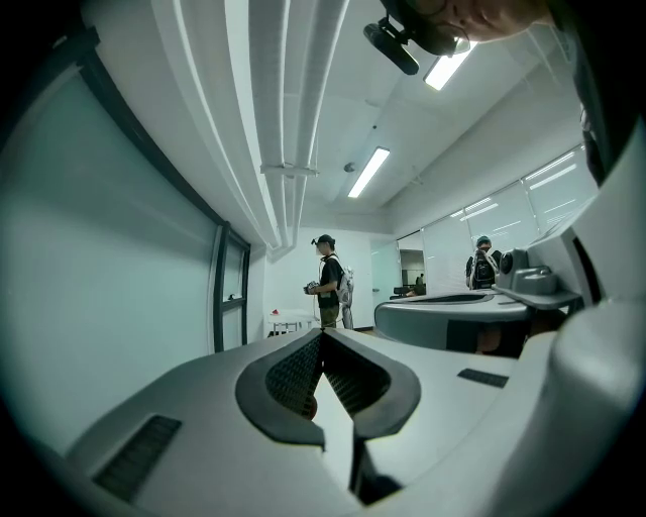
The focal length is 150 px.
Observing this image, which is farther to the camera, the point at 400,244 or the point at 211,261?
the point at 400,244

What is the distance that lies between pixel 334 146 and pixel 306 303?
3.184 meters

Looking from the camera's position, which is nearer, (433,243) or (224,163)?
(224,163)

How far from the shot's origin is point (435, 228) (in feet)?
9.065

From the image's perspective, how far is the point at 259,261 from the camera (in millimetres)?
2333

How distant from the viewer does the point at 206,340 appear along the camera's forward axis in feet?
3.721

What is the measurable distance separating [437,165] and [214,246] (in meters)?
4.014

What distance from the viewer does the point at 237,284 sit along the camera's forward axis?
6.760ft

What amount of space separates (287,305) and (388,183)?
364.2cm

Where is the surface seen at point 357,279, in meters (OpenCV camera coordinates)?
(0.855, 0.546, 3.711)

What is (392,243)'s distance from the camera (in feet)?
13.399

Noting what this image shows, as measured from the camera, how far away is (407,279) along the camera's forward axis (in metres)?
3.770

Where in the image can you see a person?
(328, 284)

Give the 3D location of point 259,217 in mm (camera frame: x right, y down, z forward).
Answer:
(-821, -514, 1861)

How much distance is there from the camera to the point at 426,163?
2474 mm

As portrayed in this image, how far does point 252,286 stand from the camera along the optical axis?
2.258 metres

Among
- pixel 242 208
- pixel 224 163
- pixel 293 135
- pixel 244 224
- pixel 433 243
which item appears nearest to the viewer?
pixel 224 163

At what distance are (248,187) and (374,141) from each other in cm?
219.8
